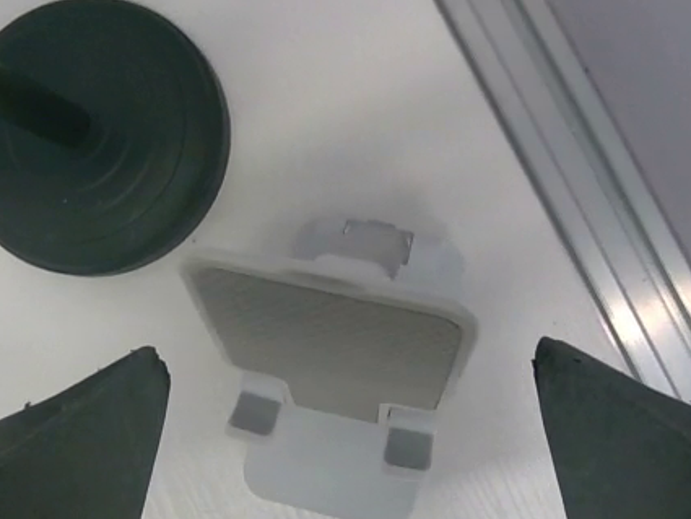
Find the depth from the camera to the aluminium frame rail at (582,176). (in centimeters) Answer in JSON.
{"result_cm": 26.3}
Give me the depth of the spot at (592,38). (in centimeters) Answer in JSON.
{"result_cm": 26.3}
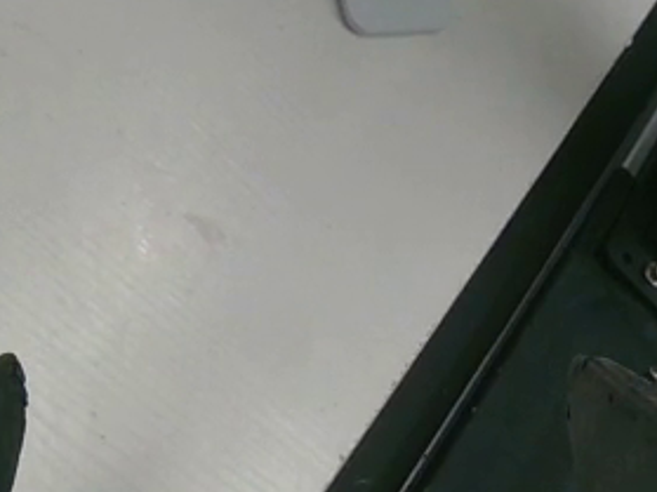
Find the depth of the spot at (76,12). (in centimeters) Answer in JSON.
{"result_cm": 40.9}
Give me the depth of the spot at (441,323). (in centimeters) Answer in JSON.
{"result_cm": 45.8}
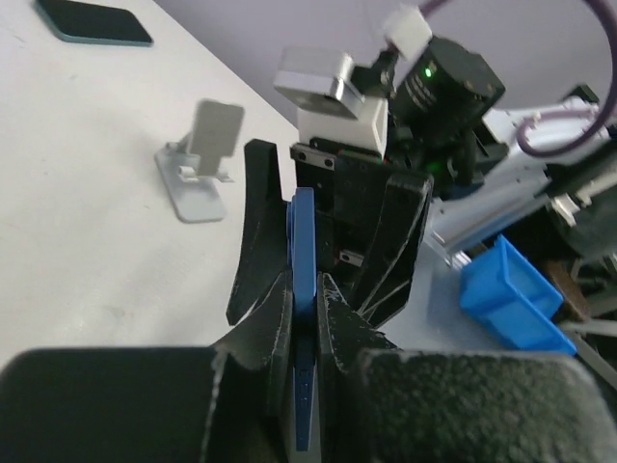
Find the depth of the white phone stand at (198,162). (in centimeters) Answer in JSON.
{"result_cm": 44.9}
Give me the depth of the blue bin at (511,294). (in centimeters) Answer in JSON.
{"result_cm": 69.6}
